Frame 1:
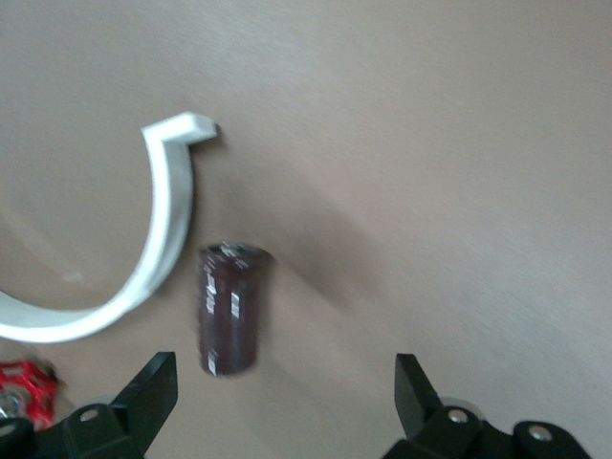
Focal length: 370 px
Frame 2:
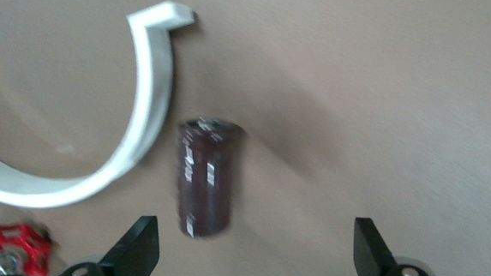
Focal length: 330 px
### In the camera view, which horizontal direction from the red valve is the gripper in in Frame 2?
Right.

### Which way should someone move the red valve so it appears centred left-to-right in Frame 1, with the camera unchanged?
Right.

